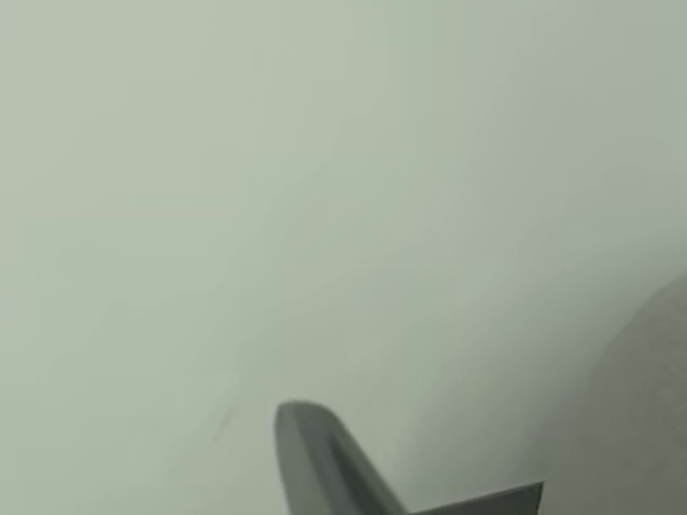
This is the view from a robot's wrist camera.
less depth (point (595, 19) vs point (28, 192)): point (28, 192)
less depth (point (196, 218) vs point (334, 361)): point (196, 218)
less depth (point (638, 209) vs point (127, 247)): point (127, 247)
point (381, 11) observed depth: 52.8 centimetres
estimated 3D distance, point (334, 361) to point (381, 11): 23.9 centimetres
